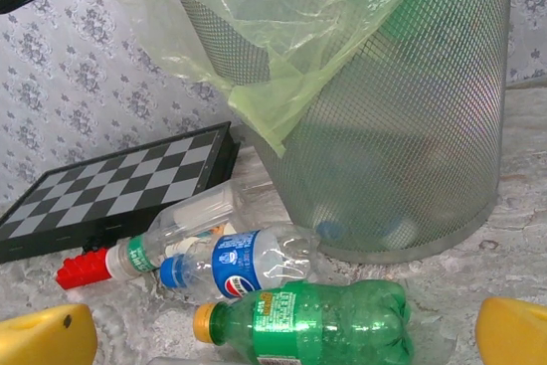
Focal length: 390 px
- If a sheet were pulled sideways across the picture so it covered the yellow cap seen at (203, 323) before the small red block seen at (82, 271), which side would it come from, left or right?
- right
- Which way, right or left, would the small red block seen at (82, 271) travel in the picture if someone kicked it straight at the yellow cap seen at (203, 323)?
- right
